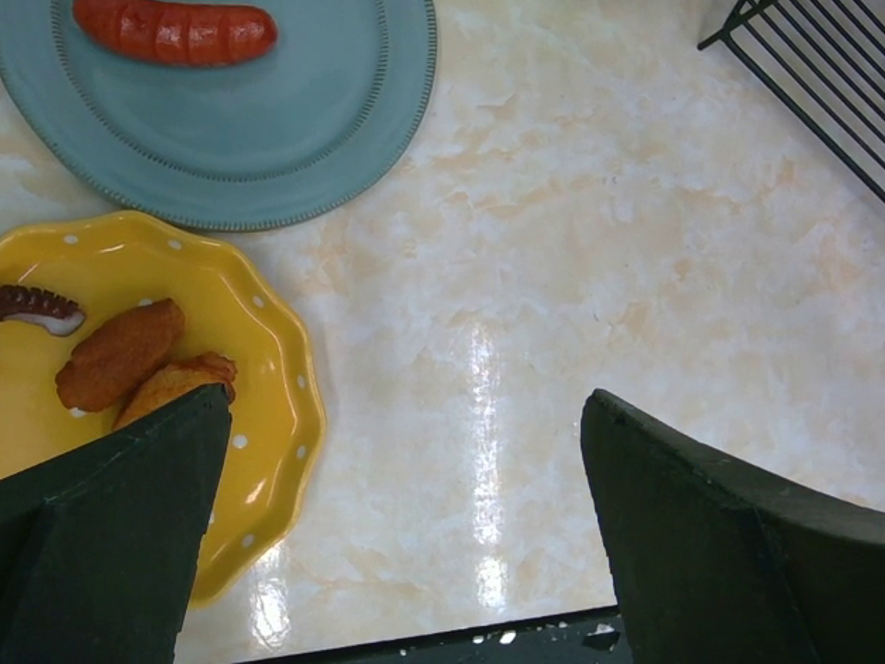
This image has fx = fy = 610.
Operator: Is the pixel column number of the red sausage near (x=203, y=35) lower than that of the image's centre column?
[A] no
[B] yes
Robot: B
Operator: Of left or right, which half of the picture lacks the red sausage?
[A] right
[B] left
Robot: A
